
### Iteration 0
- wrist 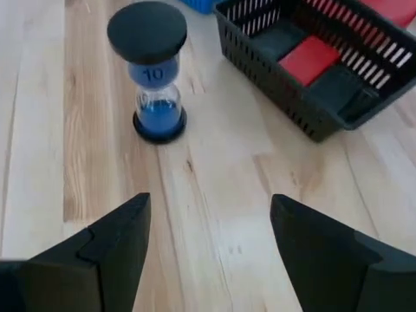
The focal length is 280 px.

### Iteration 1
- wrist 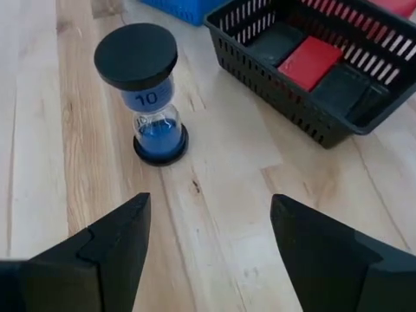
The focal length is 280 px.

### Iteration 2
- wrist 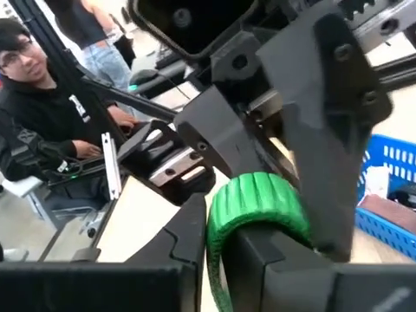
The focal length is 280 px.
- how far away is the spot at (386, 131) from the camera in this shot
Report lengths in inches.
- 17.8 inches
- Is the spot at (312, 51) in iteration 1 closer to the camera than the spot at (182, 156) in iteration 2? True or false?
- false
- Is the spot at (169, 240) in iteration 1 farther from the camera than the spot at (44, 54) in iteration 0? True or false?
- false
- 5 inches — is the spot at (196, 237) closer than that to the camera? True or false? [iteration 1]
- false
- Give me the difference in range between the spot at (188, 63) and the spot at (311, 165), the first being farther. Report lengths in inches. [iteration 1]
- 2.1 inches
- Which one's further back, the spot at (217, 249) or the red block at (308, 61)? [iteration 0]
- the red block at (308, 61)
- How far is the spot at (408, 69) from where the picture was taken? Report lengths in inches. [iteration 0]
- 9.6 inches
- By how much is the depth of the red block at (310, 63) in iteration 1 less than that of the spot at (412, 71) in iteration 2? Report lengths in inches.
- 10.3 inches
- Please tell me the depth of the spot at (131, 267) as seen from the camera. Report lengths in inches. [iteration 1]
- 3.1 inches
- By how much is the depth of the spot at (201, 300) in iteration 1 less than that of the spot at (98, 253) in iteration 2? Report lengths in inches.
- 11.7 inches
